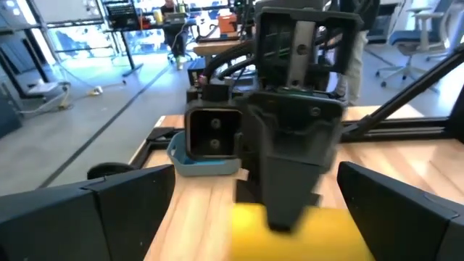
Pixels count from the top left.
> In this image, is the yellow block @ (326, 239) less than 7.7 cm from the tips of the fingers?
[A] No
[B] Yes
B
